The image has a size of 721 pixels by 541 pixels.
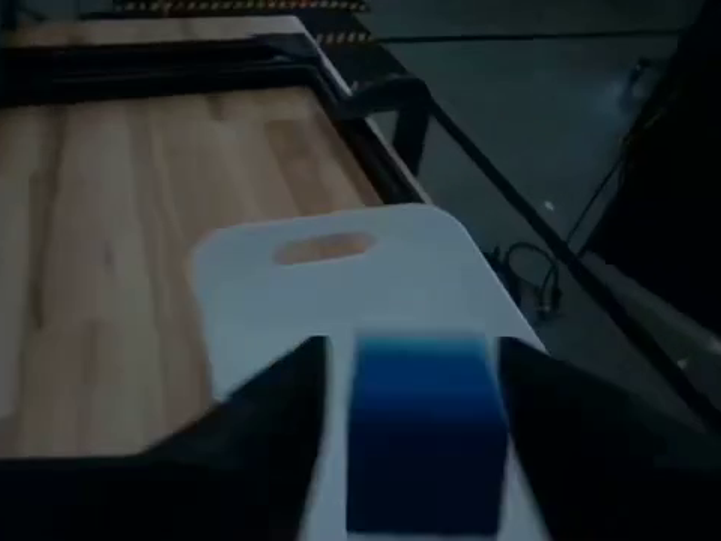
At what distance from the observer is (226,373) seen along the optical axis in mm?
207

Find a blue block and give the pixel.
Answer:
(427, 433)

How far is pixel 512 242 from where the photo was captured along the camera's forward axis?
1.639 m

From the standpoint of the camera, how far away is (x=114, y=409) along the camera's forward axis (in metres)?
0.250

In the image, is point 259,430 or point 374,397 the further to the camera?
point 374,397

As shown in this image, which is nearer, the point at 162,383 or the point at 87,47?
the point at 162,383

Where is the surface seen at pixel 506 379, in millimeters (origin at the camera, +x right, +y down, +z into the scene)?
(29, 22, 98)

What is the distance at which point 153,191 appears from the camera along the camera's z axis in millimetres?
367

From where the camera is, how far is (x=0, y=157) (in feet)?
1.230

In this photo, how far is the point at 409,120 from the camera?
460mm

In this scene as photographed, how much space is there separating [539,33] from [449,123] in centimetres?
136.3

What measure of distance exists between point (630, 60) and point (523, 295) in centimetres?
222.1

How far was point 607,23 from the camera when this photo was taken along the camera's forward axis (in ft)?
10.682

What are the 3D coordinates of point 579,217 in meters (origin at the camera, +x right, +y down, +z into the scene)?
(0.796, -0.194, 1.764)

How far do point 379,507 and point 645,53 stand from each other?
3.621 metres

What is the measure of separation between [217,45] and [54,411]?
0.396 m

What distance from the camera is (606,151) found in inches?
83.92

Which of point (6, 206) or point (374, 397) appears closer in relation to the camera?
point (374, 397)
